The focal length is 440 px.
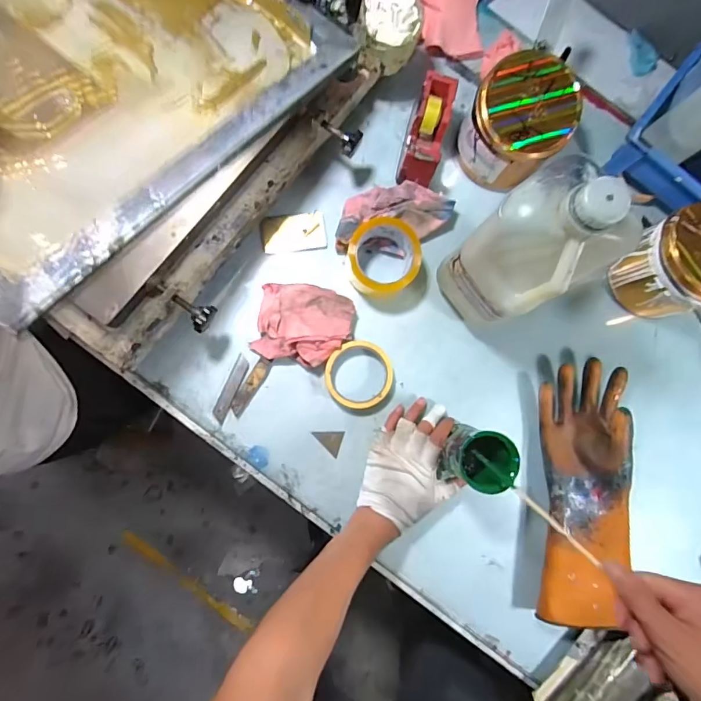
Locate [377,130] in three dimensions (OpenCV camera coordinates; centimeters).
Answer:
(4.1, -33.8, 67.6)

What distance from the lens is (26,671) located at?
4.176 feet

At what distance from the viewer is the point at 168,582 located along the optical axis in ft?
4.38

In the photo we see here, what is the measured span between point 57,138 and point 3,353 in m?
0.30

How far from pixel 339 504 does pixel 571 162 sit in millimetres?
497

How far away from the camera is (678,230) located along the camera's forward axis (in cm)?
56.4

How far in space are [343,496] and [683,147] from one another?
690 millimetres

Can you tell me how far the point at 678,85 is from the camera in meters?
0.63

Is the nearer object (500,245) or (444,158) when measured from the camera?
(500,245)

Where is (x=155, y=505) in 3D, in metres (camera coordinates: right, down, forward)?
(-0.595, 0.471, 1.341)

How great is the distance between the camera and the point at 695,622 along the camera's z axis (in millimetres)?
331

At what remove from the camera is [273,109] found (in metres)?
0.47

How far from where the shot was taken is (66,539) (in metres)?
1.34

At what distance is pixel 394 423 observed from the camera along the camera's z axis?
24.40 inches

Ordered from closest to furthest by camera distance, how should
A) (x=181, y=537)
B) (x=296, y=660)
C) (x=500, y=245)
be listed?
(x=296, y=660) → (x=500, y=245) → (x=181, y=537)

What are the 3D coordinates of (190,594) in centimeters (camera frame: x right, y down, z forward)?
(-48.4, 73.7, 132.8)

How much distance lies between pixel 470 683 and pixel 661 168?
3.133 ft

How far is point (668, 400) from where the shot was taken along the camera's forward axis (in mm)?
706

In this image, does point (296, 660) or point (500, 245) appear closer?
point (296, 660)

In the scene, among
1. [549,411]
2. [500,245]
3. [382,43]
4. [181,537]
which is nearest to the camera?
[500,245]

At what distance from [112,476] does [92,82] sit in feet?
3.96

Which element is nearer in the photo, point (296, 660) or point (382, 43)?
point (296, 660)

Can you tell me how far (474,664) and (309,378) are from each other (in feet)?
2.29
